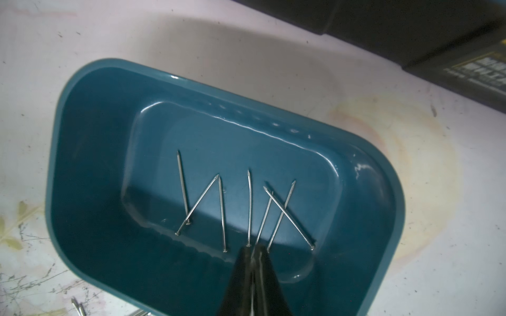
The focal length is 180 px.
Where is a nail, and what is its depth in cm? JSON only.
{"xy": [217, 176], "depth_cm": 18.3}
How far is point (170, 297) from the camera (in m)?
0.145
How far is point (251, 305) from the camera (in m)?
0.062
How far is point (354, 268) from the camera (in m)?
0.128
